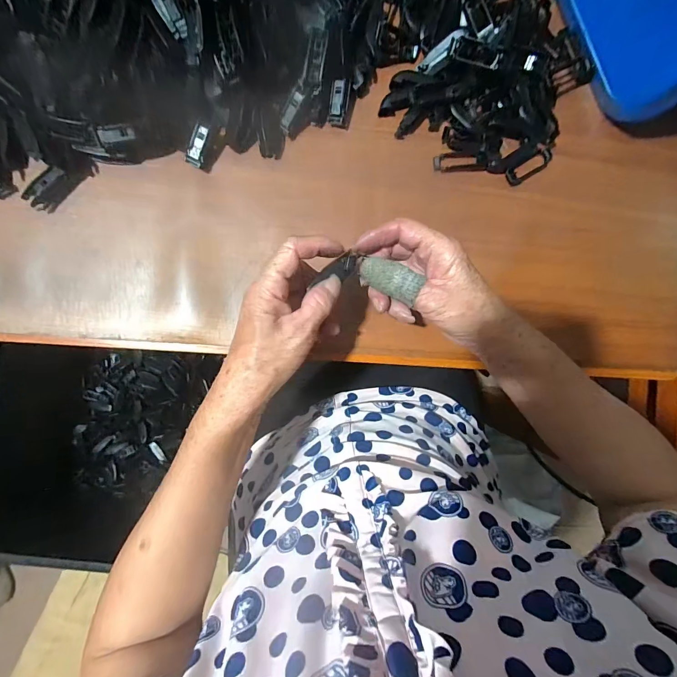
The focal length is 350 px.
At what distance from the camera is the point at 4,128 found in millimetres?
311

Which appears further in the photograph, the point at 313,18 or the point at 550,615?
the point at 313,18

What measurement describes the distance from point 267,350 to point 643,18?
553 millimetres

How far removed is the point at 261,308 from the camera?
0.242m

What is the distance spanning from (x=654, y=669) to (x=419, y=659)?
0.117 meters

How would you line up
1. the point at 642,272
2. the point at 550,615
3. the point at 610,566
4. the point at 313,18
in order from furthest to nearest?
the point at 642,272, the point at 313,18, the point at 610,566, the point at 550,615

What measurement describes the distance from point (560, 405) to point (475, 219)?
0.198 m

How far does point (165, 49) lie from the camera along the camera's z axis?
0.283m

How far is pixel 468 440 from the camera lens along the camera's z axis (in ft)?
1.428

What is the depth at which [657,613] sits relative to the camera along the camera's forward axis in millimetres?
212

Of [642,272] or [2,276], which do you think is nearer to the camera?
[2,276]

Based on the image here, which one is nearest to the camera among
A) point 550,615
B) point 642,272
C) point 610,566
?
point 550,615

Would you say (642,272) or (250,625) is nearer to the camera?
(250,625)

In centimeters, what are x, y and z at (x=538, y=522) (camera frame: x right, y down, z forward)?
(39.6, 36.2, 69.6)

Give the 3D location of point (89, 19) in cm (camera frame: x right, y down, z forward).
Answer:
(-19.4, -24.9, 27.5)

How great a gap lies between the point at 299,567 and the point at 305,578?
0.41 inches

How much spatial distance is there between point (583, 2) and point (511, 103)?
0.774ft

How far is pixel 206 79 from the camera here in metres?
0.301

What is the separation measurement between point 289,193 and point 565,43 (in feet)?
1.096

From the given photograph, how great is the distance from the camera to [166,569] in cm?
25.0

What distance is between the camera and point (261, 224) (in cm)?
34.8

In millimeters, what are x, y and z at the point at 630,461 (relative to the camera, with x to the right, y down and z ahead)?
(238, 100, 287)

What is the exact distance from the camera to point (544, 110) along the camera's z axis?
0.359 metres
